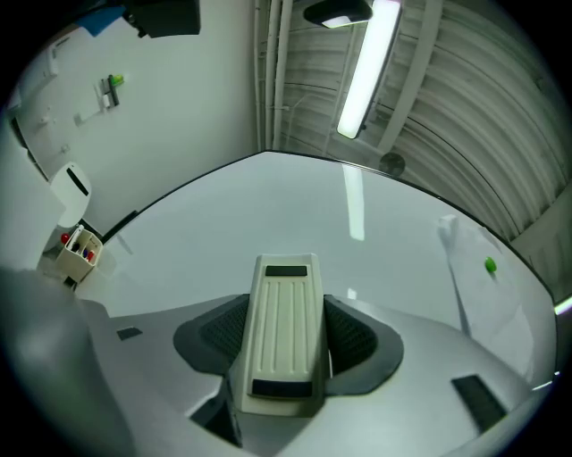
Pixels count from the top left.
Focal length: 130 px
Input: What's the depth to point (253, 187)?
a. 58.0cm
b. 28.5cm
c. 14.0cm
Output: b. 28.5cm
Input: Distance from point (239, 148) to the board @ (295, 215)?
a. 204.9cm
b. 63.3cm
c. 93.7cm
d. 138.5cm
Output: a. 204.9cm
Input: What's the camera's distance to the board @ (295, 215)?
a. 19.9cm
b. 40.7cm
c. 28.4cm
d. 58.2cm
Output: a. 19.9cm
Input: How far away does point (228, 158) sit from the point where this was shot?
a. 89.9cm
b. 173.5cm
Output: b. 173.5cm
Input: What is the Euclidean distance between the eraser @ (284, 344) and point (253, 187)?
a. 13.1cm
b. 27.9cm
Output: b. 27.9cm
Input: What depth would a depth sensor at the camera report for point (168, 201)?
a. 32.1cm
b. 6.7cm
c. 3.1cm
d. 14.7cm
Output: a. 32.1cm
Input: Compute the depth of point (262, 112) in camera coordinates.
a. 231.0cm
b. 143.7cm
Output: b. 143.7cm
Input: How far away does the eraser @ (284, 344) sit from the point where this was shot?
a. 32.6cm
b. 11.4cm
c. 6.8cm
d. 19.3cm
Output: c. 6.8cm
